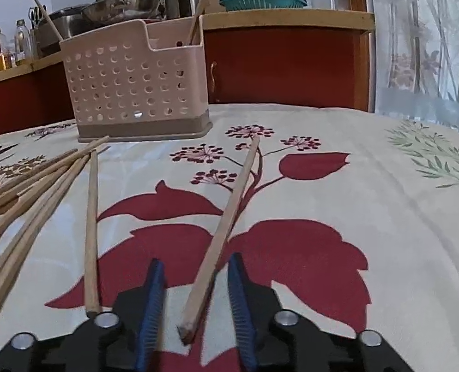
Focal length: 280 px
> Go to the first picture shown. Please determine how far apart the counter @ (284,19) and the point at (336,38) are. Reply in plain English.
In the real scene, the counter @ (284,19) and the point at (336,38) are separated by 11.4 cm, point to point.
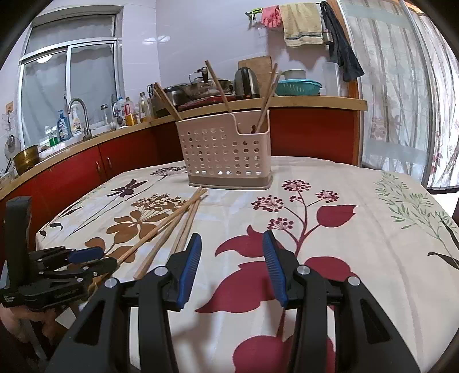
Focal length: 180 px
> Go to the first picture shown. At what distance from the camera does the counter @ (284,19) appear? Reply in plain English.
The photo places the counter @ (284,19) at a depth of 51.3 cm.
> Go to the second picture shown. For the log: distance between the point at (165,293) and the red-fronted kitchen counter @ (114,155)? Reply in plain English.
Straight-line distance, the point at (165,293) to the red-fronted kitchen counter @ (114,155): 99.9 cm.
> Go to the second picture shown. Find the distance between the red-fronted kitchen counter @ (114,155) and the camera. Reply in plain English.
The camera is separated from the red-fronted kitchen counter @ (114,155) by 80.6 cm.
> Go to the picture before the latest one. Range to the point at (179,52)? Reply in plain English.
The camera sees the point at (179,52) at a depth of 27.3 cm.
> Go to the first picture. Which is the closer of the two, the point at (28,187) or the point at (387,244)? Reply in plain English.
Of the point at (28,187) and the point at (387,244), the lower depth value goes to the point at (387,244).
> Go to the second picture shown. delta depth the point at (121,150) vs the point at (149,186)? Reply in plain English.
The difference in camera distance, the point at (121,150) minus the point at (149,186), is 42.1 cm.
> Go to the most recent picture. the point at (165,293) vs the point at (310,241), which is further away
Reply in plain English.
Looking at the point at (165,293) and the point at (310,241), the one further back is the point at (310,241).
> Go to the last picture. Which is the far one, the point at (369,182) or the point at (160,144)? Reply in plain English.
Ranking the point at (369,182) and the point at (160,144) by depth, the farther comes out as the point at (160,144).
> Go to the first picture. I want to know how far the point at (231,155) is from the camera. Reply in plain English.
The distance from the camera to the point at (231,155) comes out to 26.5 cm.
